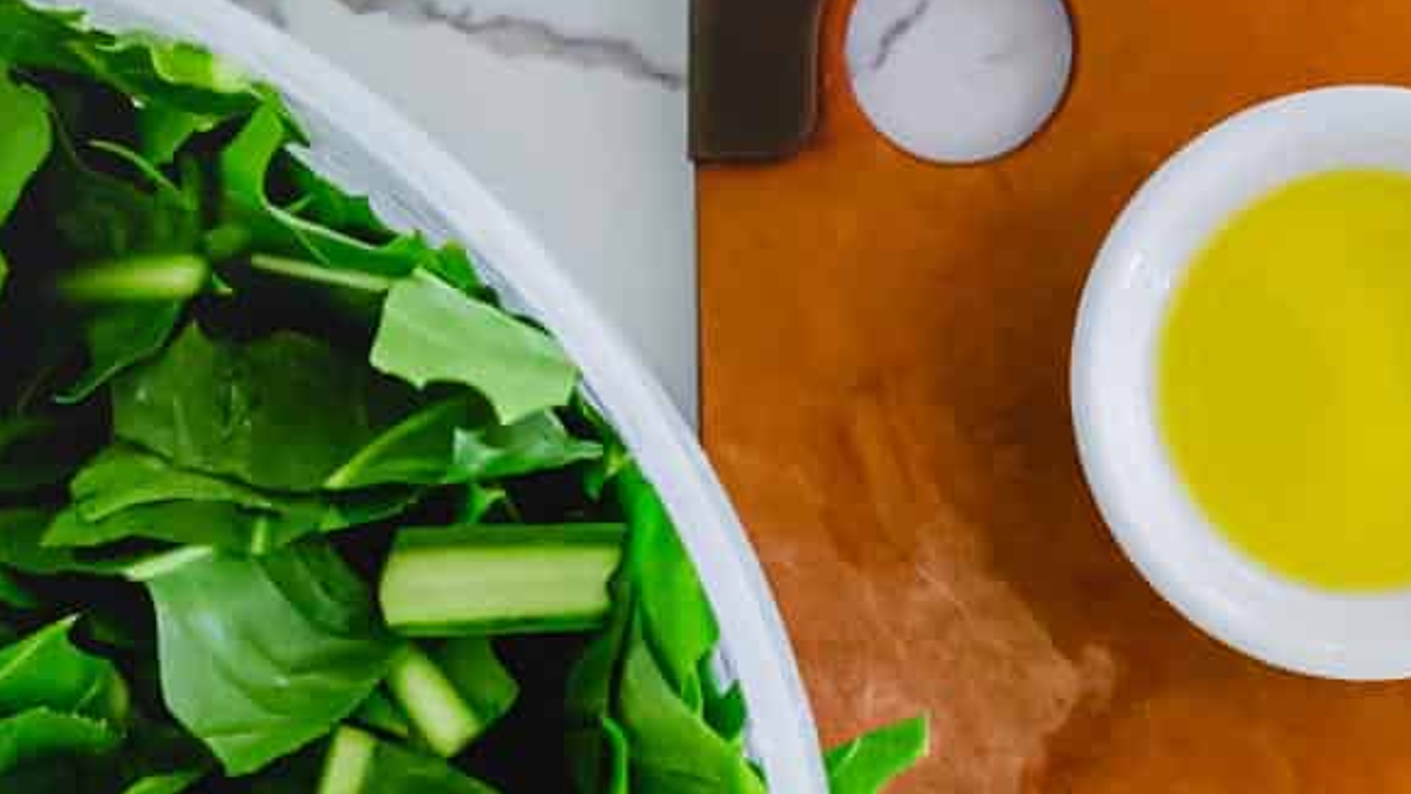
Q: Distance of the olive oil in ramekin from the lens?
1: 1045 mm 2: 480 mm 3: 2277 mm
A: 2
